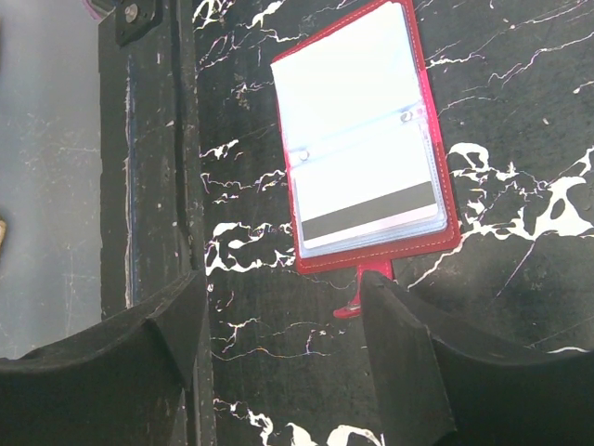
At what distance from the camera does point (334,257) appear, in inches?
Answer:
~9.8 in
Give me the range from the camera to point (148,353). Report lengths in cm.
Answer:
~9.3 cm
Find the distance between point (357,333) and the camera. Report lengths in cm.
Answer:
~24.0 cm
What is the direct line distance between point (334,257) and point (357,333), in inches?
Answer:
~1.8 in
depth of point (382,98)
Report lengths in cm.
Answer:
~23.7 cm
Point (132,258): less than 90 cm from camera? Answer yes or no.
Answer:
yes
